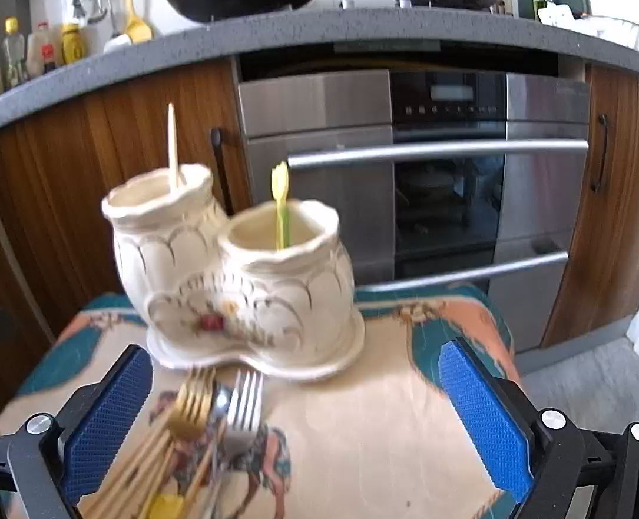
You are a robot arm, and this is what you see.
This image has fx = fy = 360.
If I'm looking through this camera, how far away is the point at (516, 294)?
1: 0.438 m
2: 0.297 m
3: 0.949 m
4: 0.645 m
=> 4
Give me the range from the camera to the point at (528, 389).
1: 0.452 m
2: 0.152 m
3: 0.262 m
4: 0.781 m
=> 4
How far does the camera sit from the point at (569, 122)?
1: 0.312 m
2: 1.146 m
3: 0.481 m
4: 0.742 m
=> 3
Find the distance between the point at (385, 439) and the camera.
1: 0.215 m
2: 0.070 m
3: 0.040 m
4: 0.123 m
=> 1
